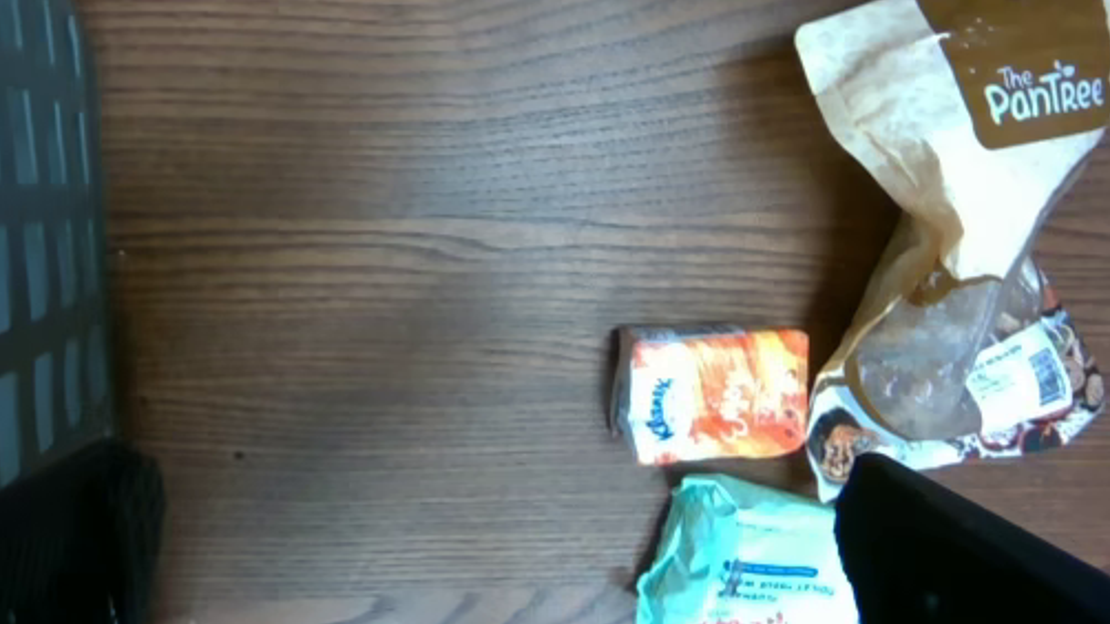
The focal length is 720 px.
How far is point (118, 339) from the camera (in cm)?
29.0
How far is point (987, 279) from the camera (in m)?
0.253
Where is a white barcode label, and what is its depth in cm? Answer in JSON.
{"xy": [1018, 383], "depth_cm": 30.3}
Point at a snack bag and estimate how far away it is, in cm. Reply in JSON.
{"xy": [974, 74], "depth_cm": 24.7}
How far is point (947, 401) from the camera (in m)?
0.293
